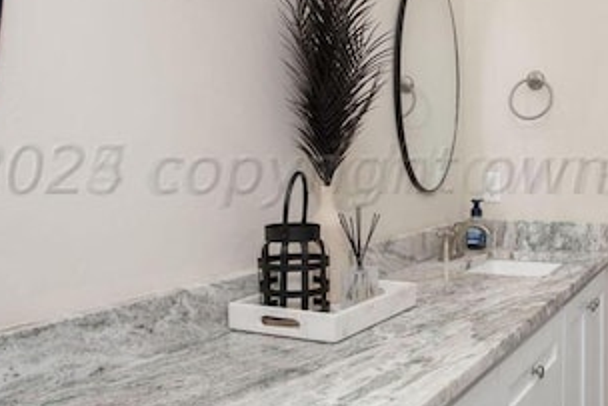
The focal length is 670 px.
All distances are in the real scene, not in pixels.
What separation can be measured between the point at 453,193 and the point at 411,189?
36 cm

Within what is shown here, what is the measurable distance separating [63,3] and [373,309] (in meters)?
0.78

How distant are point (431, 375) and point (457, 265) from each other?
1192mm

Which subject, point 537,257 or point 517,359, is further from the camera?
point 537,257

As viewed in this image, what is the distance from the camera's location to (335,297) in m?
1.43

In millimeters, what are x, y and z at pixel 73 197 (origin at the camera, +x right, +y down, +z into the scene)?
(-360, -12, 1156)

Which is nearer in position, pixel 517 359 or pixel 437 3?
pixel 517 359

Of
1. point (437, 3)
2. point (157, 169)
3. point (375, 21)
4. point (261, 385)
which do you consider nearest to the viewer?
point (261, 385)

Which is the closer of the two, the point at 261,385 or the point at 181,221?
the point at 261,385

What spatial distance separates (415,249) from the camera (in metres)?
2.13

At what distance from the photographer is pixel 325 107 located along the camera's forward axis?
1535 mm

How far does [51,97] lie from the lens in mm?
1117

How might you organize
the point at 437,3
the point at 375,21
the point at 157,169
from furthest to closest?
the point at 437,3 > the point at 375,21 > the point at 157,169

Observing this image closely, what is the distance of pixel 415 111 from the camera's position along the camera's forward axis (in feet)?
7.06

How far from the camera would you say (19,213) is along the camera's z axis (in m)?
1.08

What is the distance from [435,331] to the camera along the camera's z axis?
1.32 meters

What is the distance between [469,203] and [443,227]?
0.30 meters

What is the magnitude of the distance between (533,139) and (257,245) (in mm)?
1335

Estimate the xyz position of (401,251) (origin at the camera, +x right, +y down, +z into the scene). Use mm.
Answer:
(305, 147, 2052)

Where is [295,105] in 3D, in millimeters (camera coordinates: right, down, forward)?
(-15, -235, 1617)

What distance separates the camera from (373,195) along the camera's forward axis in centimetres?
196

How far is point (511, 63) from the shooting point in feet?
7.97

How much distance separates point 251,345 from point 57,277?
35 centimetres
